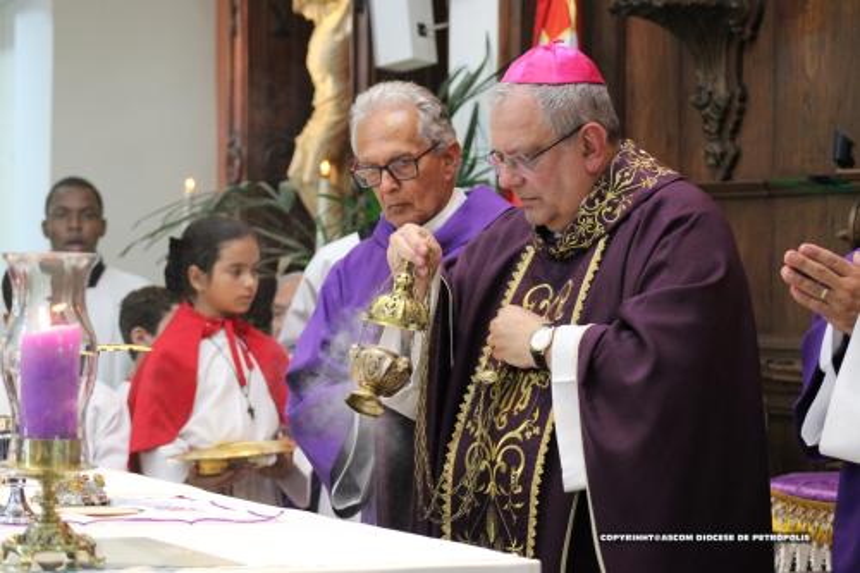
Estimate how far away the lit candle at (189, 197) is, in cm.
792.2
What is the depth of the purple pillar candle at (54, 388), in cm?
229.1
